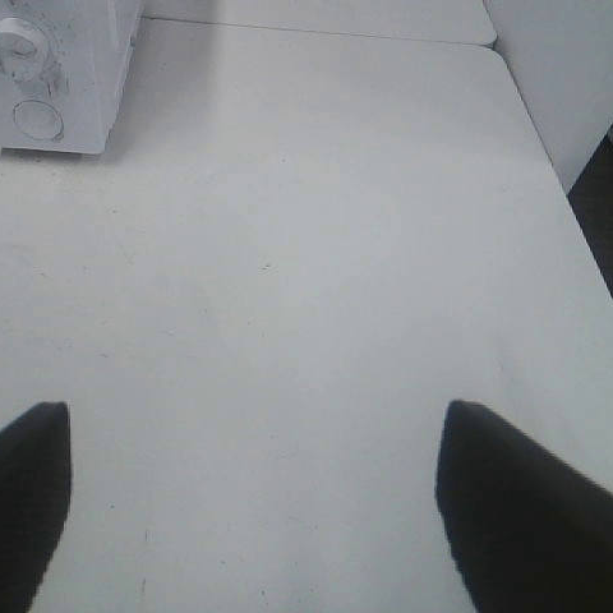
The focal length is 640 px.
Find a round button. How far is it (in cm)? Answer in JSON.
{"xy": [37, 120], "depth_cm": 48.6}
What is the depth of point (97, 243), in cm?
47.4
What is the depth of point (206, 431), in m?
0.384
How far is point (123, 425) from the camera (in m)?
0.381
